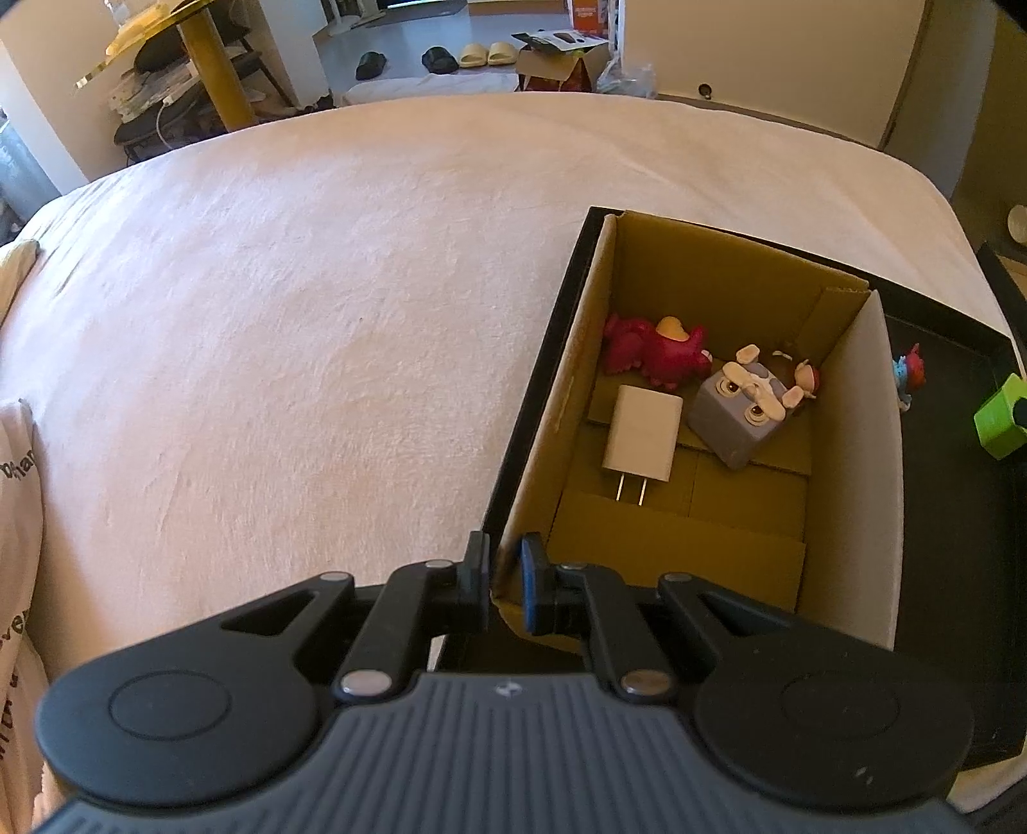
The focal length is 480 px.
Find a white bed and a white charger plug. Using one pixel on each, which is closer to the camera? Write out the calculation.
White bed: pixel (289, 321), depth ≈ 33.0 cm
White charger plug: pixel (642, 434), depth ≈ 23.1 cm
Compare the depths: 23.1 < 33.0
Closer to the camera: white charger plug
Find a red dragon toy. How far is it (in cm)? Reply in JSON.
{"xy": [655, 350], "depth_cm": 24.6}
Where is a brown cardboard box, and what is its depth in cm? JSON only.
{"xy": [861, 411], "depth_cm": 18.3}
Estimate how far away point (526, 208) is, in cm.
36.1
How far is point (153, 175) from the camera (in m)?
0.535
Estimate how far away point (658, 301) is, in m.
0.247
